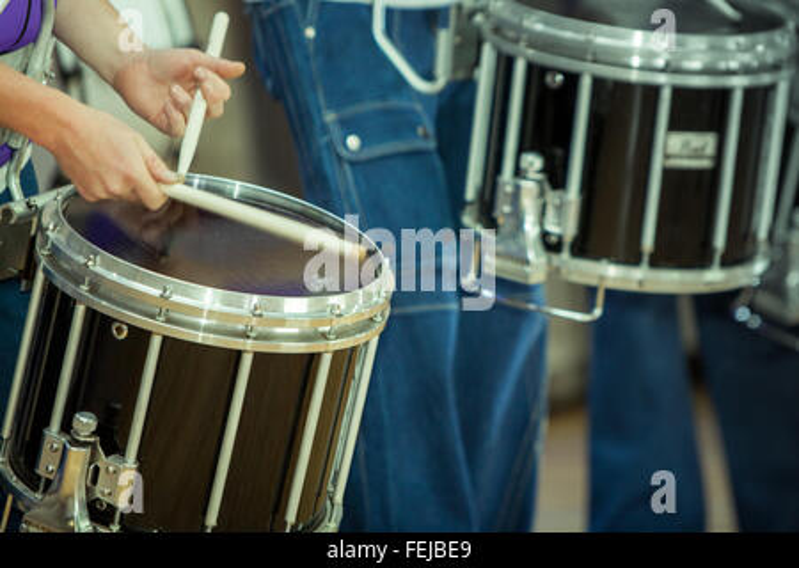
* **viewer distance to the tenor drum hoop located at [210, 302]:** 7 feet
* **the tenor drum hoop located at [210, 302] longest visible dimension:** 1 foot
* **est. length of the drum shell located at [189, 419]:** 1 foot
